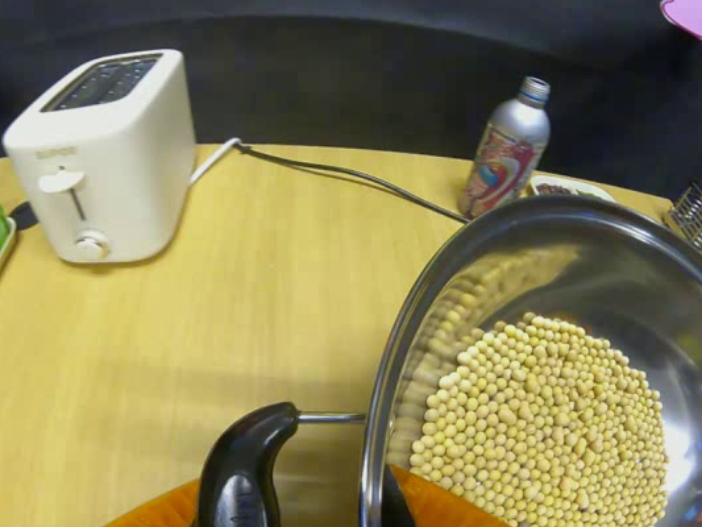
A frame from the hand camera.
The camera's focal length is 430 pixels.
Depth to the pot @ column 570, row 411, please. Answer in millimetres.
192

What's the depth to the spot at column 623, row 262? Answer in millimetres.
204

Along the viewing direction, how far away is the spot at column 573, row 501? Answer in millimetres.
159

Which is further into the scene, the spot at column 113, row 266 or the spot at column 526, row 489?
spot at column 113, row 266

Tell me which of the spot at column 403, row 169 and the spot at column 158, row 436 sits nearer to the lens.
spot at column 158, row 436

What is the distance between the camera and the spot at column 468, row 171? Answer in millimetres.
378

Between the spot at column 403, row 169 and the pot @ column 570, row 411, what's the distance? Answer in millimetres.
256

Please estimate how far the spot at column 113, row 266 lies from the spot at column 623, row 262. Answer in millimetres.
307

